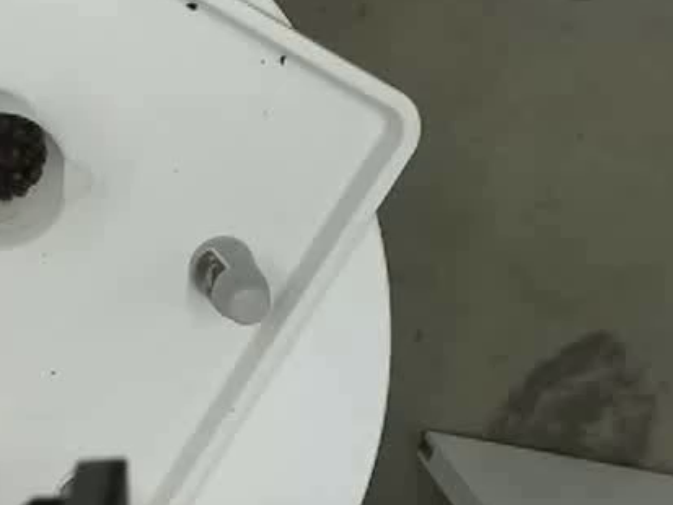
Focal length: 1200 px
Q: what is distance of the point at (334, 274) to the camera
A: 0.833m.
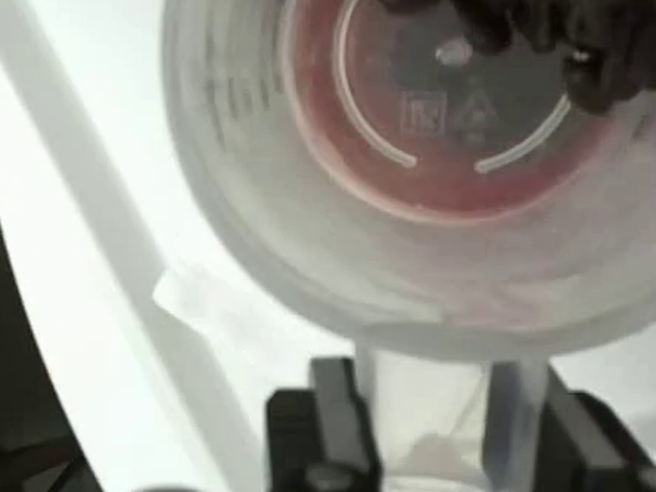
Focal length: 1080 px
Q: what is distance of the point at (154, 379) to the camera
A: 0.484m.
